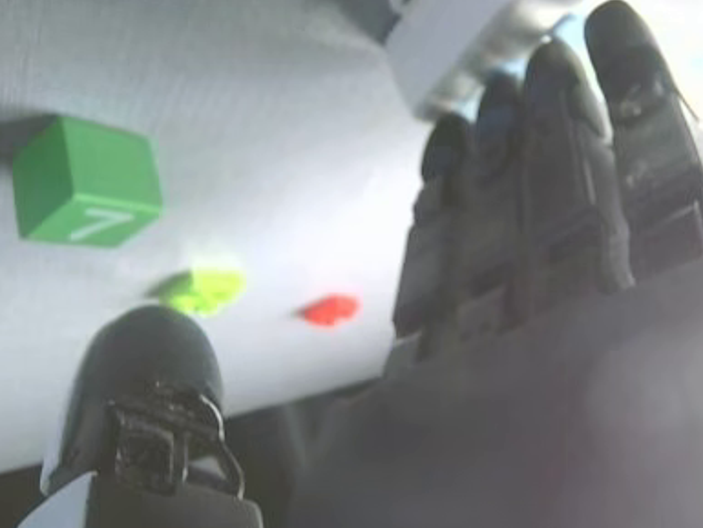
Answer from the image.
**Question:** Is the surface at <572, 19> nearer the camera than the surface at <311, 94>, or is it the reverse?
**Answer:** Comparing how far the surface at <572, 19> and the surface at <311, 94> are from the camera, the nearer is the surface at <572, 19>.

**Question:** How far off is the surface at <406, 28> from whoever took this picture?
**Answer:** The scene depth at the surface at <406, 28> is 17.6cm.

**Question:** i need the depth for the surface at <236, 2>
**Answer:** Along the camera's viewing axis, the surface at <236, 2> is 16.2cm out.

